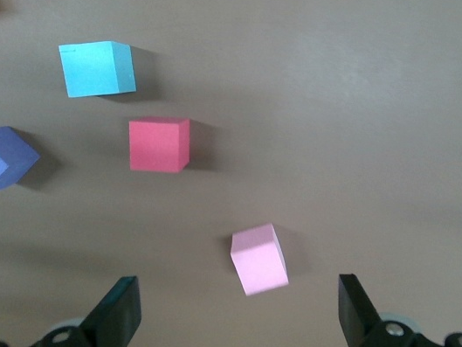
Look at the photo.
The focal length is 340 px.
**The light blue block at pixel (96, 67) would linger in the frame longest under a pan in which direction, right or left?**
left

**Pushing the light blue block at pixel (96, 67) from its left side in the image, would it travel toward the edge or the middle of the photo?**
the middle

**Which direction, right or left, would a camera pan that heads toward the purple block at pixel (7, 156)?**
left

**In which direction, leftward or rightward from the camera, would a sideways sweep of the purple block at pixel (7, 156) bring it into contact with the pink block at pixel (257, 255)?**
rightward

